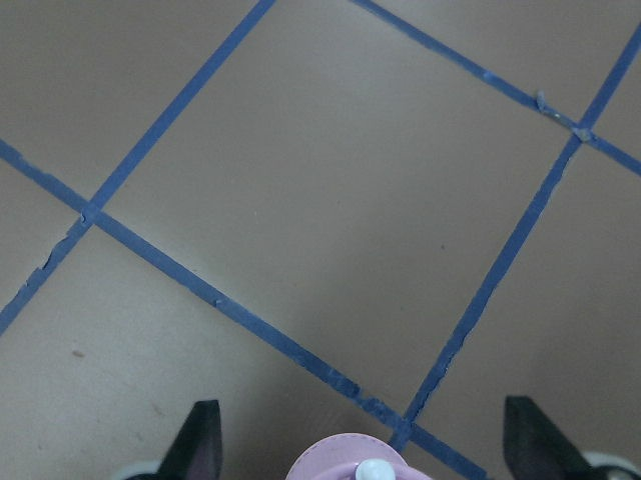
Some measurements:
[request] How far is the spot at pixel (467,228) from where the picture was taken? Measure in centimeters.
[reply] 31.3 cm
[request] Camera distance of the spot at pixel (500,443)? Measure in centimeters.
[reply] 28.2 cm
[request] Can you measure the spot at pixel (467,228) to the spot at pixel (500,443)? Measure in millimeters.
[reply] 136 mm
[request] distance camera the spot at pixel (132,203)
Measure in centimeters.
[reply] 30.7 cm
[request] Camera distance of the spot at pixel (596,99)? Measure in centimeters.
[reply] 34.0 cm
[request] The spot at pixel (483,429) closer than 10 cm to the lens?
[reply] No
